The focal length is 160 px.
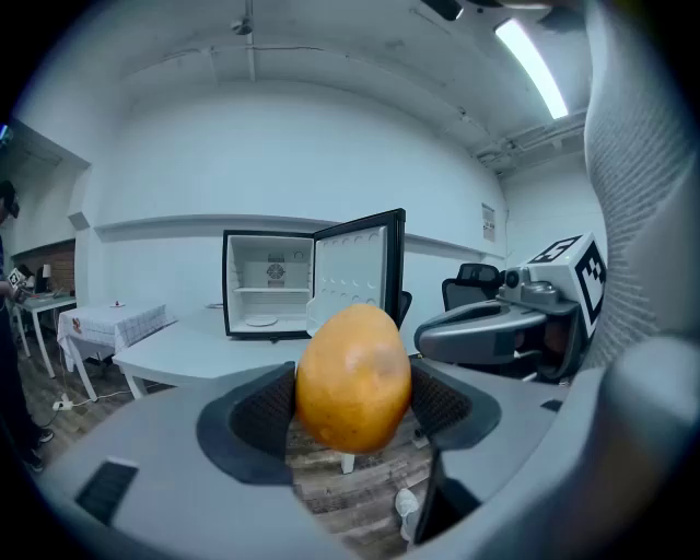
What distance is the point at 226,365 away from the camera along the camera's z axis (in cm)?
44.5

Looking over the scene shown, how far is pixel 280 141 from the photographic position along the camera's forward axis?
115.7 cm

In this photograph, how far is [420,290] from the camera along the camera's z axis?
5.769ft

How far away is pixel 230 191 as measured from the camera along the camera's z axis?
1.077 m

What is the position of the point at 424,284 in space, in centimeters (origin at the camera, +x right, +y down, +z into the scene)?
(83.6, 4.8, 177.4)

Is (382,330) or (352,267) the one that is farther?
(352,267)

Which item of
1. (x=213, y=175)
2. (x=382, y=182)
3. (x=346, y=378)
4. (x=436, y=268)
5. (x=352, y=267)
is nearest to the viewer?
(x=346, y=378)

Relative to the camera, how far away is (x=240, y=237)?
0.612 metres

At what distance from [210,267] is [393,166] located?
1979mm

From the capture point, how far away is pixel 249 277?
80.8 centimetres

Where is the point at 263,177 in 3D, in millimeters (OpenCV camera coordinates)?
(-734, -862, 1153)

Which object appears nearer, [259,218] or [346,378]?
[346,378]

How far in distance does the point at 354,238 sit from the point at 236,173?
4.495ft

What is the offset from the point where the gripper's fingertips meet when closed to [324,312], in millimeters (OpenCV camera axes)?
(-112, 70, 522)

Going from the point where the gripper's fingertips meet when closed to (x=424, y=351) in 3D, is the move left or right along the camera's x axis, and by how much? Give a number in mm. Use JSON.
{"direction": "right", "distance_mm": 54}

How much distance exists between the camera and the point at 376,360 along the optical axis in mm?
70

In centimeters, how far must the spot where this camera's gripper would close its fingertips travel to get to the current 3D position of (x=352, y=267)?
40.4

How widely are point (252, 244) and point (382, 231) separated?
65.4cm

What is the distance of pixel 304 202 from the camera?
1281 millimetres

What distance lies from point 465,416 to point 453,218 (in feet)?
7.574

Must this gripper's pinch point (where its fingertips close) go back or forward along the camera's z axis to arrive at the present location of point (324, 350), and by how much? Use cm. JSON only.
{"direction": "back", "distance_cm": 3.1}

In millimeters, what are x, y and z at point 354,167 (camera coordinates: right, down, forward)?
(37, -1072, 1387)

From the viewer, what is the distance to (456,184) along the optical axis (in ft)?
5.903

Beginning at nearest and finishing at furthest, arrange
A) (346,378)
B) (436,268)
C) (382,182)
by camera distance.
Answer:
(346,378) < (382,182) < (436,268)

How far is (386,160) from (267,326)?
1.826m

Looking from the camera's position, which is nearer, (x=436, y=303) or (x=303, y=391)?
(x=303, y=391)

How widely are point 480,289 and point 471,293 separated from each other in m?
0.075
